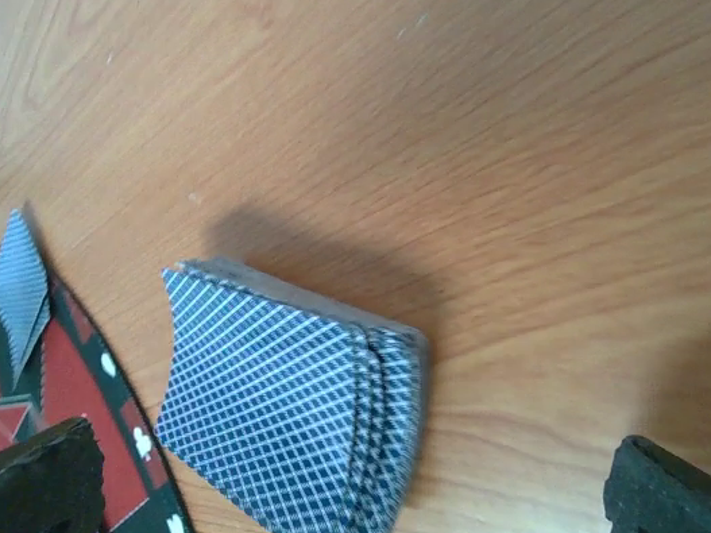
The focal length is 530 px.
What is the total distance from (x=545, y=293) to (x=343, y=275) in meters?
0.06

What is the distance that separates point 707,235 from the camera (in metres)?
0.09

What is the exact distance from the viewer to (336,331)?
12.4 cm

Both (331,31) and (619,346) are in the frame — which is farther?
(331,31)

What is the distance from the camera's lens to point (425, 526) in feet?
0.45

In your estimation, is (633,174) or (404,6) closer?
(633,174)

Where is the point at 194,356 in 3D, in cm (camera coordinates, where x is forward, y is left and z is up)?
(16.5, 5.0, -2.8)

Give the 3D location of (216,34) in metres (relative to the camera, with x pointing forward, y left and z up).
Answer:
(0.175, 0.046, 0.077)

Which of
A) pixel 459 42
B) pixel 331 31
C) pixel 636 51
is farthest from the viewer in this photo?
pixel 331 31

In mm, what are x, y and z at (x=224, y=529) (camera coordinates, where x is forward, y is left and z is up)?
(203, 51, -102)

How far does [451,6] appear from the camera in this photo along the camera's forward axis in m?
0.12

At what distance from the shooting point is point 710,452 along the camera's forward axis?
94 millimetres

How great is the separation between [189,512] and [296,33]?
0.628 ft

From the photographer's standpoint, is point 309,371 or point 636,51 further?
point 309,371

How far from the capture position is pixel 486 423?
0.405 ft

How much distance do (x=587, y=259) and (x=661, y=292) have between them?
0.047ft

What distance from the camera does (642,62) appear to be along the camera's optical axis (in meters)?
0.10

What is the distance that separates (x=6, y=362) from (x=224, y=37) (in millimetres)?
312

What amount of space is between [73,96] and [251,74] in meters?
0.14

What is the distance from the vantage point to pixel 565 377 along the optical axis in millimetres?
110

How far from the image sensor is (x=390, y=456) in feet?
0.42

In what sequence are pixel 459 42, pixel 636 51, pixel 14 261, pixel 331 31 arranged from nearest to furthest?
pixel 636 51 < pixel 459 42 < pixel 331 31 < pixel 14 261

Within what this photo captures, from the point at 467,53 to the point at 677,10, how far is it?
0.133 ft
